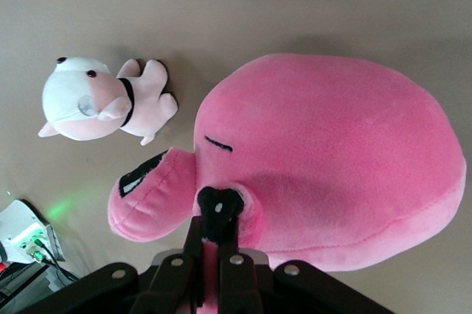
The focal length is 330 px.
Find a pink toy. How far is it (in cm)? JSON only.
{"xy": [90, 103], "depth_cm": 40.4}
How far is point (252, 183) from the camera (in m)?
0.179
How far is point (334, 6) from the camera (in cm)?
36.2
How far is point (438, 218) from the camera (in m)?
0.188
